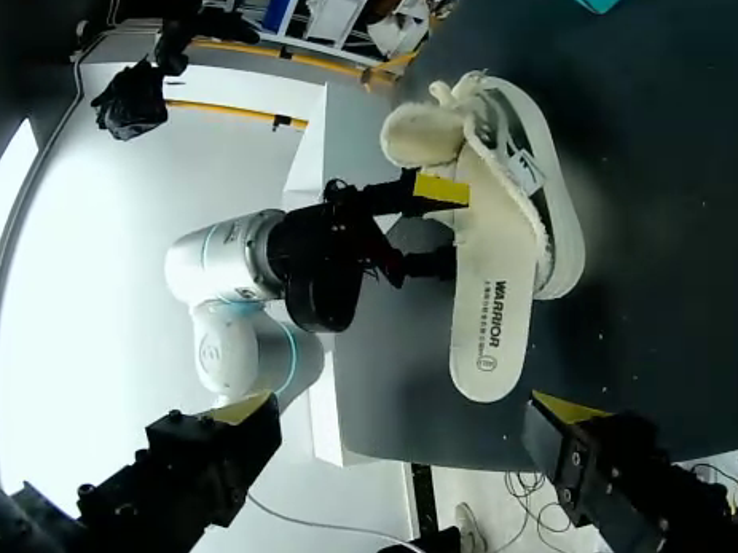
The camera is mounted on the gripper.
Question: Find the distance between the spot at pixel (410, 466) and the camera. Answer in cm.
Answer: 153 cm

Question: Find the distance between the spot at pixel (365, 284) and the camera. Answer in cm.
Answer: 64 cm

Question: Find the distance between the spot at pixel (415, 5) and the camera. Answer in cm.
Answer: 164 cm

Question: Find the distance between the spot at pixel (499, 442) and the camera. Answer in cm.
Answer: 29 cm

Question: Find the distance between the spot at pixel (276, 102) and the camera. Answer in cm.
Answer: 187 cm

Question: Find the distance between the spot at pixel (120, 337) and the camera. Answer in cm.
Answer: 120 cm

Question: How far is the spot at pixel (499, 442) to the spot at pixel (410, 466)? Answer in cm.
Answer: 148 cm

